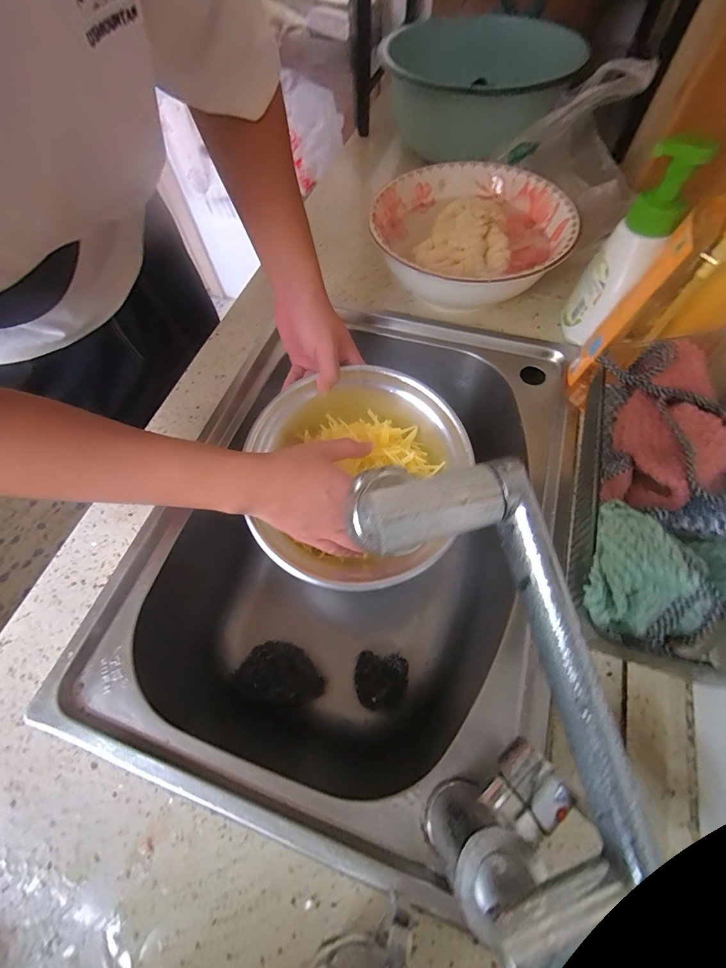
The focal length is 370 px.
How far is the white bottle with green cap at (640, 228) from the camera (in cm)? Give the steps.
Edge pixels: (695, 136), (576, 344)
Physical size ≈ 25.9 cm
Apparent size = √((695 − 576)² + (344 − 136)²) = 240 px
Depth = focal length × physical size ÷ apparent size = 370 × 25.9 ÷ 240 = 39.9 cm
